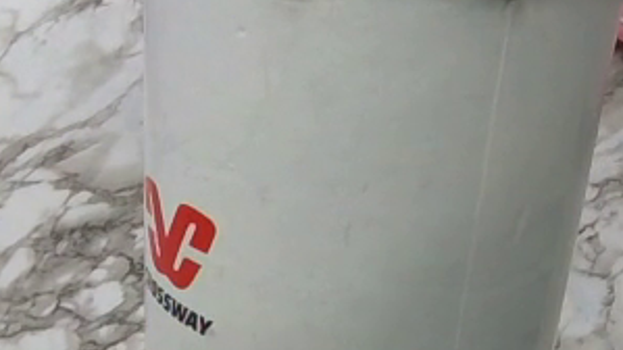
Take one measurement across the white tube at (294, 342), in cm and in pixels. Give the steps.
Physical size ~ 5.8 cm
Edges: (146, 342), (555, 342)
Apparent size = 555 - 146 = 409 px
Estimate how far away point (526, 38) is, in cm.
8.9
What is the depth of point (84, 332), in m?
0.470
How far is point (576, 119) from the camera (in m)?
0.100
